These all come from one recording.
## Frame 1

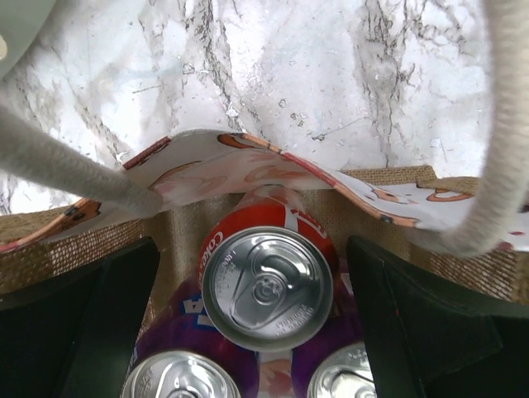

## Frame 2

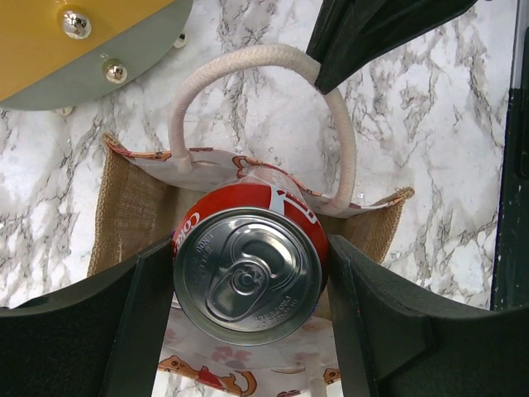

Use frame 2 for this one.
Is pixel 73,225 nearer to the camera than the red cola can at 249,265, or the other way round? the red cola can at 249,265
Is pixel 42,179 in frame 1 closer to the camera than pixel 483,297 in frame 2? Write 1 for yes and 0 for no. 1
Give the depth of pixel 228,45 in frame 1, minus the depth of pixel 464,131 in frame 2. -0.154 metres
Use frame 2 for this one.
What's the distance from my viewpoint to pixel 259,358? 0.245 metres
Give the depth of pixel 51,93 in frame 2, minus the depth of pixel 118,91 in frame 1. 0.069 metres
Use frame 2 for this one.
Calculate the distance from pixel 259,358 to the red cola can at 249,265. 0.163 metres
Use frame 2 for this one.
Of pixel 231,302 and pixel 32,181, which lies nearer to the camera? pixel 231,302
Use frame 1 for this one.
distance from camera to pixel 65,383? 0.082 metres
